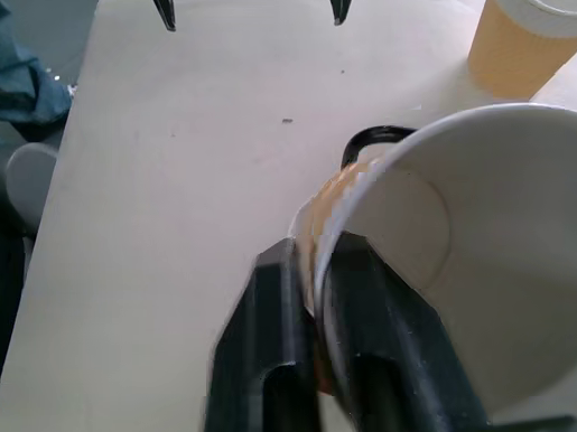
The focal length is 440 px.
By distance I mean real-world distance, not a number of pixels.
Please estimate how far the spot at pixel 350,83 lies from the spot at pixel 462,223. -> Approximately 21.1 cm
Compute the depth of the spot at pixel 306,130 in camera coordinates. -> Approximately 30.3 cm
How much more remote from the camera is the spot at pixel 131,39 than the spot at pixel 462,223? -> Approximately 19.6 cm
